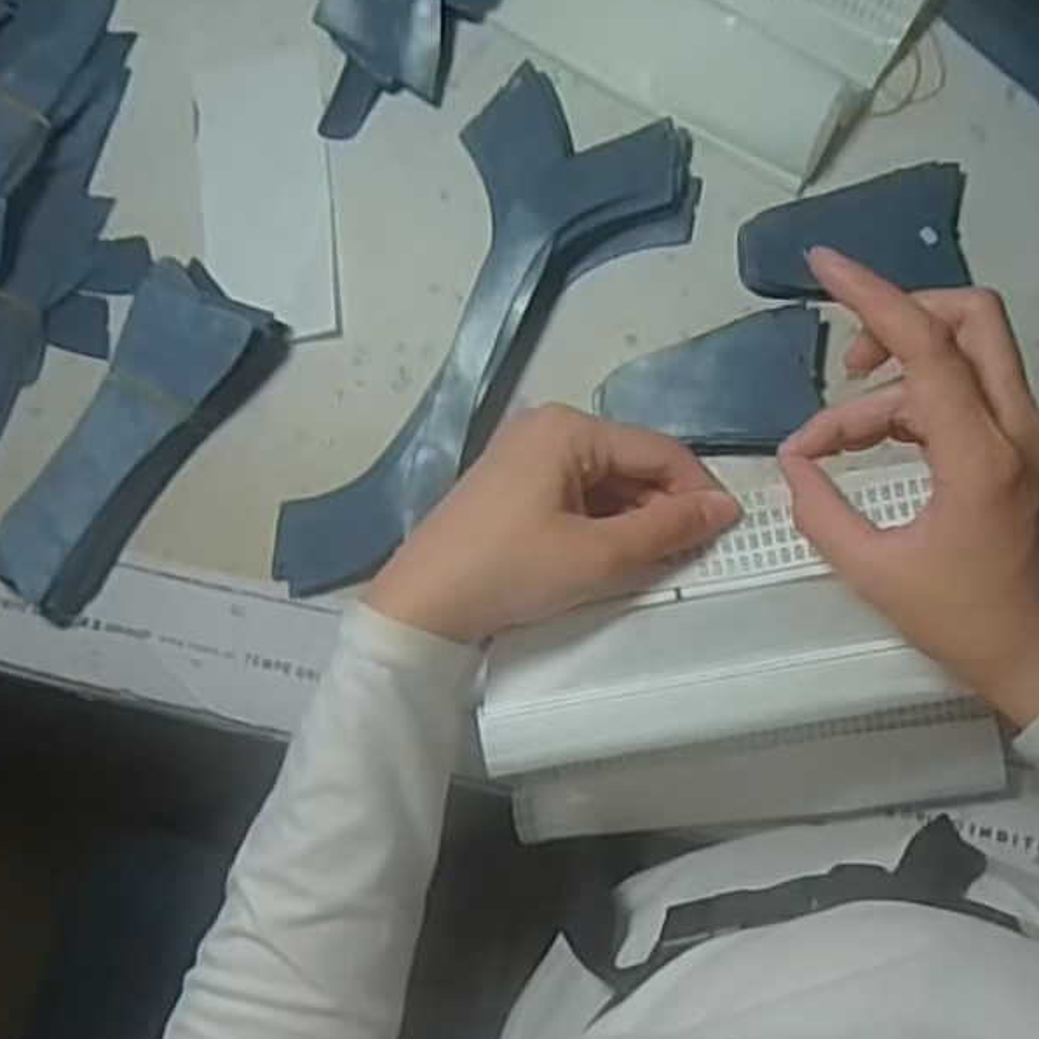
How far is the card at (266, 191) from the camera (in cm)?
52.8
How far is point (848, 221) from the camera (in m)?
0.475
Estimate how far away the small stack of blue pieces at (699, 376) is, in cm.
48.0
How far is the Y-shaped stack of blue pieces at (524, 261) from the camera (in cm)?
49.4
